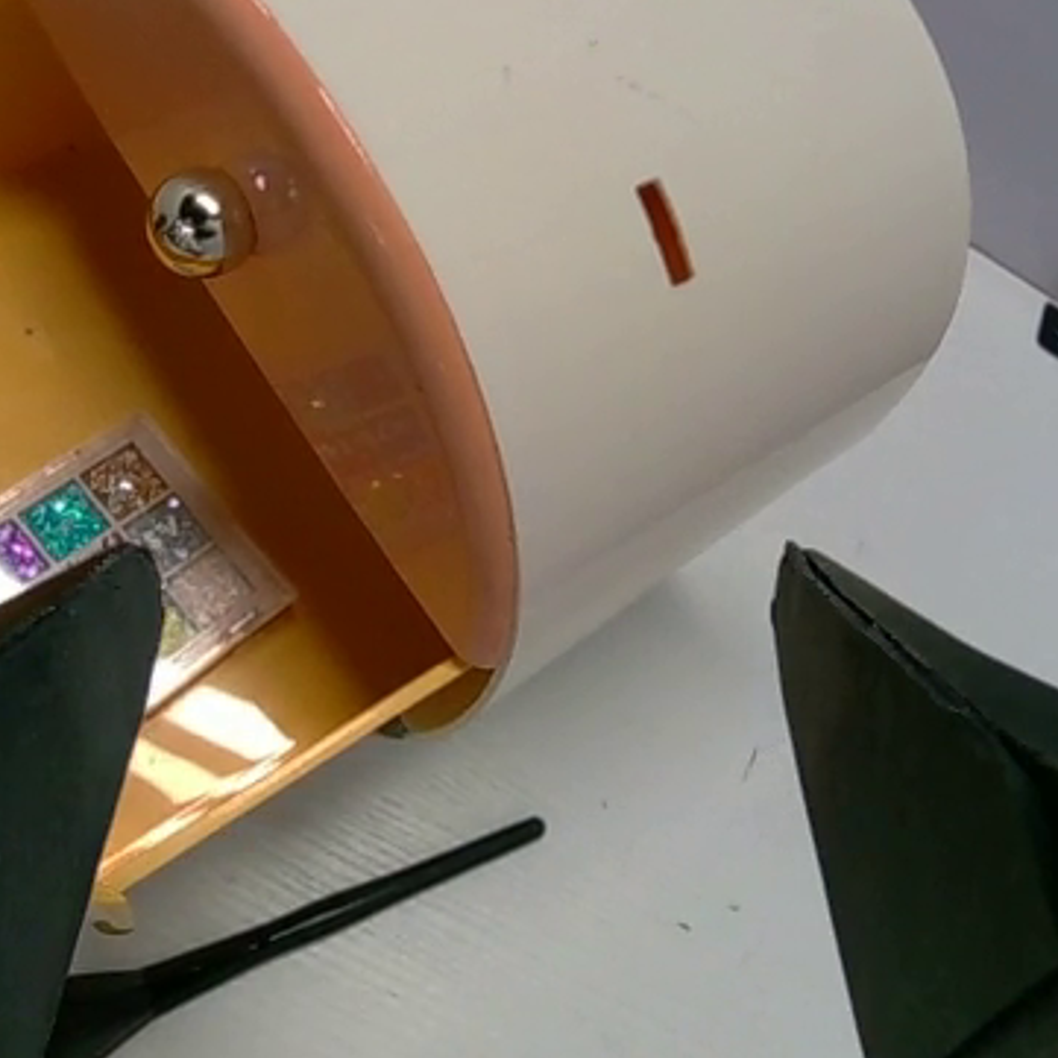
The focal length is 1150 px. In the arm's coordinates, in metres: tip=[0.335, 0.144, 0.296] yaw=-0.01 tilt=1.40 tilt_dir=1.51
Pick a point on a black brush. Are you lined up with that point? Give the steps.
Black brush: pixel (309, 915)
Going straight down, the gripper lands at: (325, 767)
Offset right in the image ~ 0.022 m
Offset up in the image ~ -0.011 m
Image right, in the arm's axes = (cos(yaw), sin(yaw)) = (cos(-0.01), sin(-0.01)) = (1.000, -0.010)
Image up, in the arm's axes = (-sin(yaw), cos(yaw)) = (0.010, 1.000)
Move = offset right * image right + offset up * image up = 0.022 * (1.000, -0.010) + (-0.011) * (0.010, 1.000) = (0.022, -0.011) m
New position = tip + move = (0.335, 0.144) + (0.022, -0.011) = (0.357, 0.133) m
Length of the move = sqrt(0.022**2 + (-0.011)**2) = 0.025 m
Lined up (within 0.02 m)? 0.025 >= 0.02, so no
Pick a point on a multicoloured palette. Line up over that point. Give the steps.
Multicoloured palette: pixel (65, 520)
Going straight down, the gripper lands at: (325, 767)
Offset right in the image ~ -0.068 m
Offset up in the image ~ 0.074 m
Image right, in the arm's axes = (cos(yaw), sin(yaw)) = (cos(-0.01), sin(-0.01)) = (1.000, -0.010)
Image up, in the arm's axes = (-sin(yaw), cos(yaw)) = (0.010, 1.000)
Move = offset right * image right + offset up * image up = -0.068 * (1.000, -0.010) + 0.074 * (0.010, 1.000) = (-0.067, 0.075) m
New position = tip + move = (0.335, 0.144) + (-0.067, 0.075) = (0.268, 0.219) m
Length of the move = sqrt((-0.067)**2 + 0.075**2) = 0.101 m
Lined up before the move (within 0.02 m)? 0.101 >= 0.02, so no
